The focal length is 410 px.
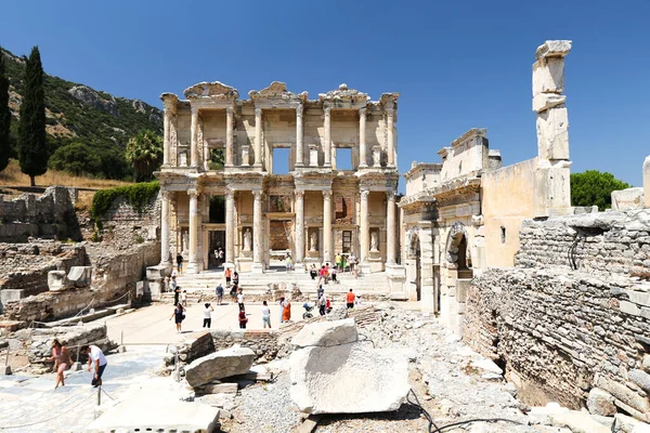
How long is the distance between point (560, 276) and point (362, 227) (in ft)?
65.2

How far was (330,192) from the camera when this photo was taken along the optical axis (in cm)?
2706

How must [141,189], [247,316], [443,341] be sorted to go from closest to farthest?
[443,341] < [247,316] < [141,189]

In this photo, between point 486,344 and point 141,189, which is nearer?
point 486,344

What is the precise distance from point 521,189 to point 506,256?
177 centimetres

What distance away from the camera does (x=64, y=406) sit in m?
8.32

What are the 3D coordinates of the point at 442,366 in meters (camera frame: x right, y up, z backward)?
(2.59, -3.30, -9.09)

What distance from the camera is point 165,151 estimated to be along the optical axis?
28000mm

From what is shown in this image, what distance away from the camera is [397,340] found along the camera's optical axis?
13078mm

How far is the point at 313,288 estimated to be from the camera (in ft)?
73.8

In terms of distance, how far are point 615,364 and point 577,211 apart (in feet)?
12.3

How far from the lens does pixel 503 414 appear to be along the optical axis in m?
6.21

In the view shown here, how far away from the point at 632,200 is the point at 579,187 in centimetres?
3142

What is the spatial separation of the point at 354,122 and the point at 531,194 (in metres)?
21.4

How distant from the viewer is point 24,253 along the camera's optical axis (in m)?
22.2

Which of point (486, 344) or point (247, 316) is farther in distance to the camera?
point (247, 316)

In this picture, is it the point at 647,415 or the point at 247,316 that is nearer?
the point at 647,415

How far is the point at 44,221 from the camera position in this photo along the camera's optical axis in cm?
3127

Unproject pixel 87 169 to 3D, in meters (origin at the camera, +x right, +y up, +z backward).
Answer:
(-27.97, 5.54, -48.62)

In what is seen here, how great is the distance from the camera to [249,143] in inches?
1149

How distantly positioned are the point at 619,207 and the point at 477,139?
3.91m

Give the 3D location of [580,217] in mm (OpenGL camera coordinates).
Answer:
(4741, -10, -7684)

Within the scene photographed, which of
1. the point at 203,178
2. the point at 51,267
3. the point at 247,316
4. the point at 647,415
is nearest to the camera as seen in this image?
the point at 647,415
